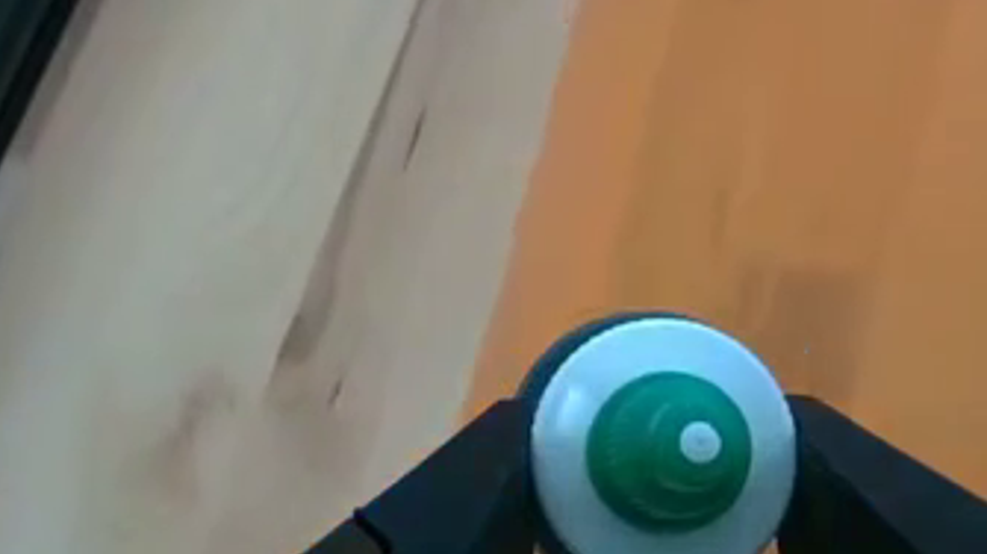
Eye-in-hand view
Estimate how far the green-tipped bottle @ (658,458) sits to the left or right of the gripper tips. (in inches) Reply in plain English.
Estimate: 0.1 inches left.
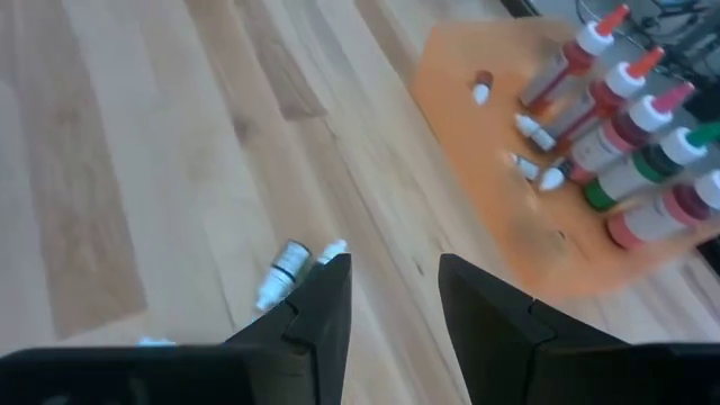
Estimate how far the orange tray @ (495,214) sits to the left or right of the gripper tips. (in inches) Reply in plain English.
Estimate: 3.9 inches right.
